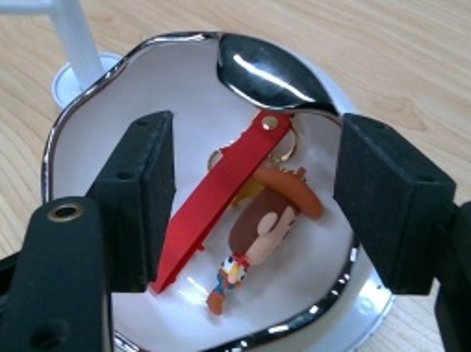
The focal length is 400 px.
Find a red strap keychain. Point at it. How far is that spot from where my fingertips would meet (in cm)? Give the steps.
Where the fingertips would meet: pixel (255, 162), depth ≈ 11.2 cm
Red strap keychain: pixel (195, 219), depth ≈ 18.3 cm
Forward = object depth - fingertip depth = 18.3 - 11.2 = 7.1 cm
Right of the fingertips ≈ -2.1 cm
Down from the fingertips ≈ 3.1 cm
Straight-line distance = sqrt(forward^2 + right^2 + down^2) = sqrt(7.1^2 + (-2.1)^2 + 3.1^2) = 8.0 cm
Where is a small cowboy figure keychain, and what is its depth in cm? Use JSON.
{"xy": [286, 201], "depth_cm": 17.8}
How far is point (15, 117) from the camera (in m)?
0.287
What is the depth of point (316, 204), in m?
0.170
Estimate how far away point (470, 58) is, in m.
0.298
